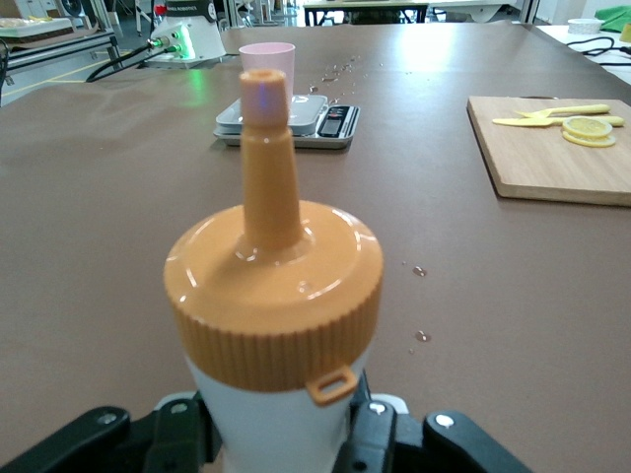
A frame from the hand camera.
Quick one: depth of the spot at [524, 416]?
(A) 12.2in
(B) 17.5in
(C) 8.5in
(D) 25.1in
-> (C)
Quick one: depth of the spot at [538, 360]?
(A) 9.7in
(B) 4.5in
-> (A)
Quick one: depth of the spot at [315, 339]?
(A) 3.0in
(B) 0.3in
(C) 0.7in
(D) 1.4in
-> (A)
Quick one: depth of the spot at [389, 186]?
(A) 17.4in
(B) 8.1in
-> (A)
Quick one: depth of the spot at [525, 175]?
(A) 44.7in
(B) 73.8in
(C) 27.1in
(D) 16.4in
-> (D)
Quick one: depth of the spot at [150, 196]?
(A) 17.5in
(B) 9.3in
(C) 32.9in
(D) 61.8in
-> (A)
